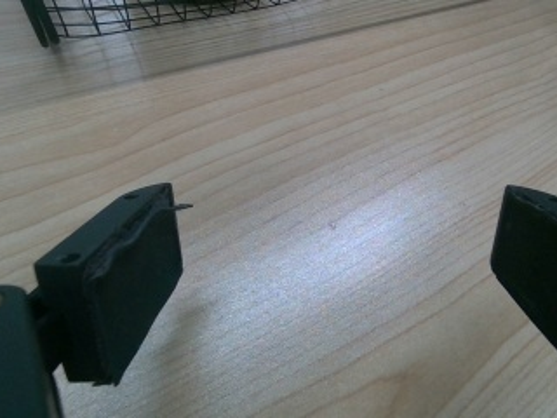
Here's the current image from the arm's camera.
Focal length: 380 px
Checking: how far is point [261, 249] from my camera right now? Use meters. 0.130
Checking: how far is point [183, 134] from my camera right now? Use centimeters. 15.6
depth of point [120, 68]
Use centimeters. 17.4
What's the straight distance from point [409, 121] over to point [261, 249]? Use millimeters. 96
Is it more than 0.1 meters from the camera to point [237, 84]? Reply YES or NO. YES
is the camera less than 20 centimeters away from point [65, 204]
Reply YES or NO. YES
